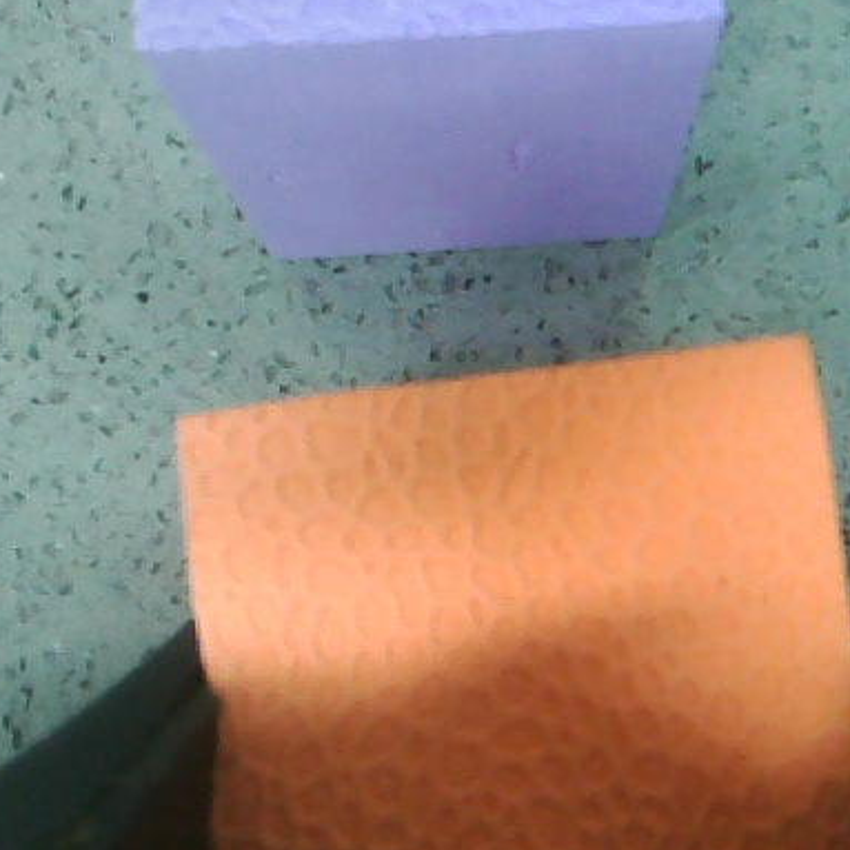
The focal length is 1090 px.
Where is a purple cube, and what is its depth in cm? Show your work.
Position in the image: (396, 92)
Edges: (171, 96), (700, 96)
Span in the image = 700 − 171 = 529 px
Real span ≈ 5.9 cm
Distance = focal length × real span ÷ span in the image = 1090 × 5.9 ÷ 529 = 12.2 cm
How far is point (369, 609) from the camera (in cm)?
9.5
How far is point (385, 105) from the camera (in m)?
0.123
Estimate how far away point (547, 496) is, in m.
0.098
